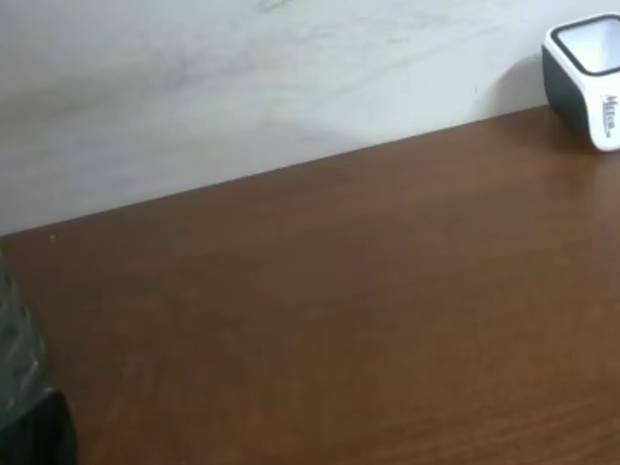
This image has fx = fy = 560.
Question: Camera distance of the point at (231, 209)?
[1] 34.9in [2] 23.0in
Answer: 2

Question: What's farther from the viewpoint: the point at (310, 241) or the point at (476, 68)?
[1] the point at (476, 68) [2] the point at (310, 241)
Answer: 1

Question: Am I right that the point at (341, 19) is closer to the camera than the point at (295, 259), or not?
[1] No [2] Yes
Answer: 1

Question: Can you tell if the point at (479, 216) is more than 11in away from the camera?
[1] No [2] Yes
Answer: 2

